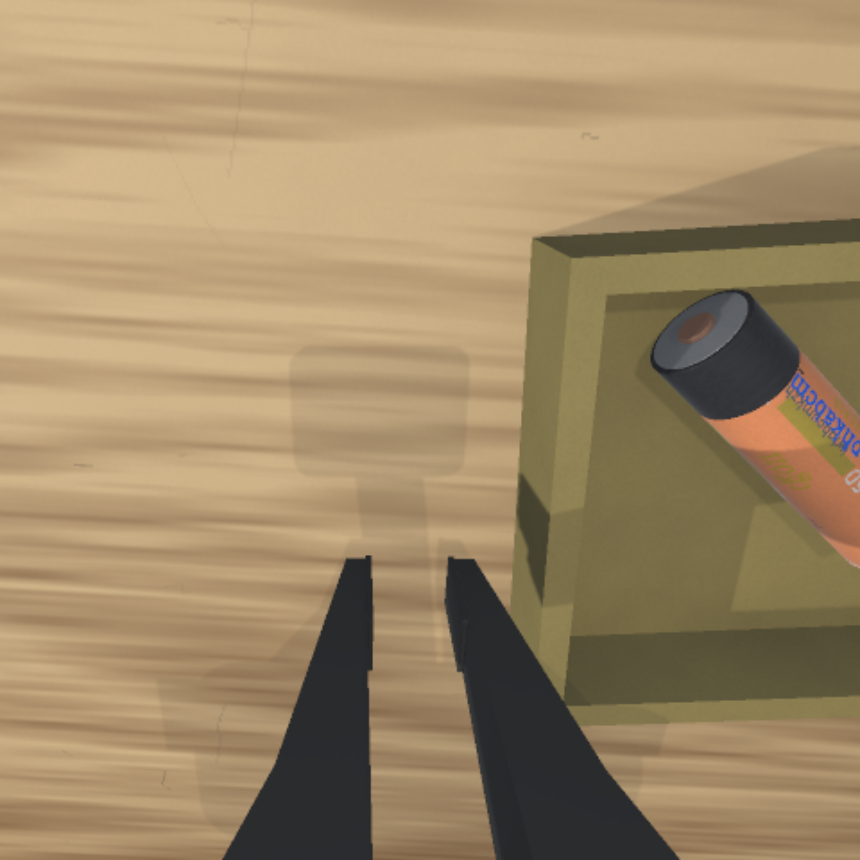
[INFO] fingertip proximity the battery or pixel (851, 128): the battery
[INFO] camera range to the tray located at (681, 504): 154 mm
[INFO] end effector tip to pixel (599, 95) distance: 103 mm
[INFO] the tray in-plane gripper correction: right by 66 mm, up by 8 mm
